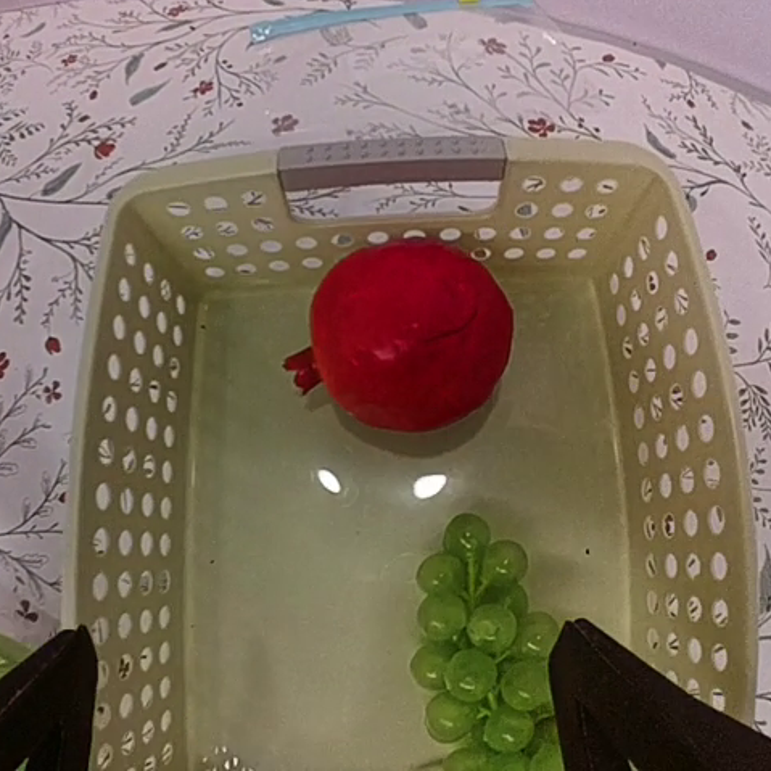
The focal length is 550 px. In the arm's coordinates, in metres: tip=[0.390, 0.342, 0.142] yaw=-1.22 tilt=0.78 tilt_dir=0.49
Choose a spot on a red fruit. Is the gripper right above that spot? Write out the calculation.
Red fruit: pixel (412, 321)
Spot straight below the gripper: (367, 609)
Error right in the image ≈ 0.023 m
Error up in the image ≈ 0.092 m
Image right, in the arm's axes = (cos(yaw), sin(yaw)) = (cos(-1.22), sin(-1.22)) = (0.344, -0.939)
Image up, in the arm's axes = (-sin(yaw), cos(yaw)) = (0.939, 0.344)
Move = error right · image right + error up · image up = 0.023 · (0.344, -0.939) + 0.092 · (0.939, 0.344) = (0.094, 0.010) m
Goal = tip + move = (0.390, 0.342) + (0.094, 0.010) = (0.484, 0.352) m
Distance to move = √(0.094² + 0.010²) = 0.095 m
Lined up (within 0.02 m)? 0.095 ≥ 0.02, so no
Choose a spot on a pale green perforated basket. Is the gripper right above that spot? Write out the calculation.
Pale green perforated basket: pixel (251, 536)
Spot straight below the gripper: (367, 609)
Error right in the image ≈ -0.048 m
Error up in the image ≈ 0.032 m
Image right, in the arm's axes = (cos(yaw), sin(yaw)) = (cos(-1.22), sin(-1.22)) = (0.344, -0.939)
Image up, in the arm's axes = (-sin(yaw), cos(yaw)) = (0.939, 0.344)
Move = error right · image right + error up · image up = -0.048 · (0.344, -0.939) + 0.032 · (0.939, 0.344) = (0.014, 0.056) m
Goal = tip + move = (0.390, 0.342) + (0.014, 0.056) = (0.404, 0.398) m
Distance to move = √(0.014² + 0.056²) = 0.058 m
Lined up (within 0.02 m)? 0.058 ≥ 0.02, so no
